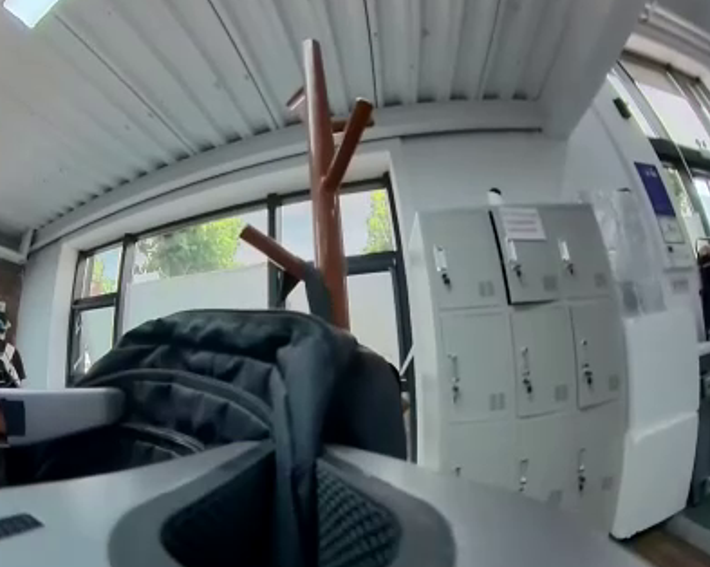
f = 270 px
### Camera-to-spot at (114, 311) range?
It's roughly 2.05 meters from the lens.

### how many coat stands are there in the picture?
There is one coat stand.

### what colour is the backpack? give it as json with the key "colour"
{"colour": "black"}

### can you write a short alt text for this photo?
A black backpack in front of a wooden coat stand, with grey lockers and windows behind it.

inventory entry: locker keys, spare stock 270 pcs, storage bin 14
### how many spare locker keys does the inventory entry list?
The entry lists 270 pcs of spare locker keys.

